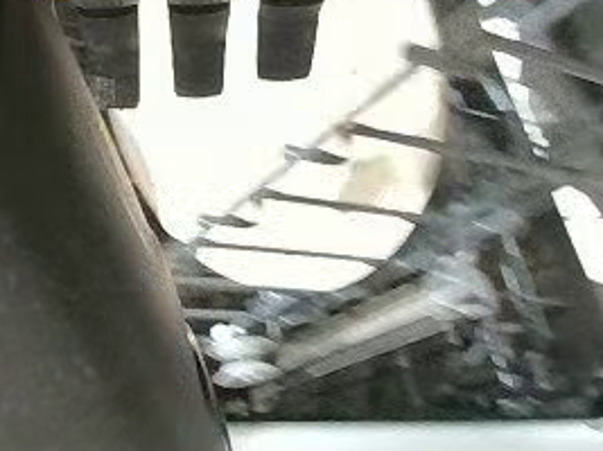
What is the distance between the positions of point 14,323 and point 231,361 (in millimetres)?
281

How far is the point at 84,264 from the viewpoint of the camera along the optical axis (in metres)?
0.061

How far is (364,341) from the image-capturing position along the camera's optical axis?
0.328m

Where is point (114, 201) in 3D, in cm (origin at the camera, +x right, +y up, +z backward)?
(-1.8, 0.2, -6.5)

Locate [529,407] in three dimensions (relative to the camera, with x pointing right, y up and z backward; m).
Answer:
(0.149, -0.123, -0.518)

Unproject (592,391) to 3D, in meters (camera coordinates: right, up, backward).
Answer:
(0.190, -0.111, -0.525)

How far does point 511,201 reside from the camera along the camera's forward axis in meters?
0.291

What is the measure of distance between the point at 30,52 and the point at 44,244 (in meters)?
0.016

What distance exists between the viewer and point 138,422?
73 mm

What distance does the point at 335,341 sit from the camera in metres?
0.330

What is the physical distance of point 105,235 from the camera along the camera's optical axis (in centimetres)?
6.3

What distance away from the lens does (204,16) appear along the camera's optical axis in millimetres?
153

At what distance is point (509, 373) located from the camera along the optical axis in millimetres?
532

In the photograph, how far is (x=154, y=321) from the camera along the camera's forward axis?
7.3cm

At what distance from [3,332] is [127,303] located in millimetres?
14
